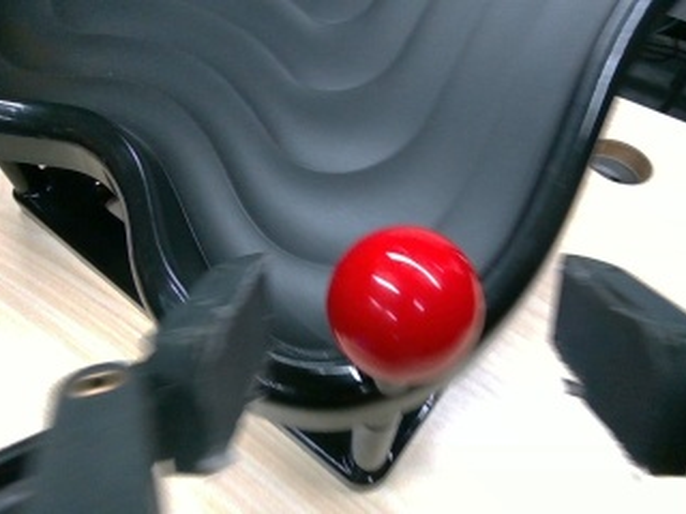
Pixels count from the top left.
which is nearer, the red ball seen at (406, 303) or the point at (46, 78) red ball seen at (406, 303)
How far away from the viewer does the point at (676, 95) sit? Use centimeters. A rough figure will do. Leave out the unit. 101
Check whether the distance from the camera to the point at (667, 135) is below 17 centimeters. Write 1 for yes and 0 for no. 0
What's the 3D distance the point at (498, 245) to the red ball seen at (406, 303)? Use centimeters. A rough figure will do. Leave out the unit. 6
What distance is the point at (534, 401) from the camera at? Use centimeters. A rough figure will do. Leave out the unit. 22
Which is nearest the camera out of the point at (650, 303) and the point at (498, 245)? point at (650, 303)
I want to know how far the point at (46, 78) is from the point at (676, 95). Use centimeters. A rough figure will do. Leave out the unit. 124
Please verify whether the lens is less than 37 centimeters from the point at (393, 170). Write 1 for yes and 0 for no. 1
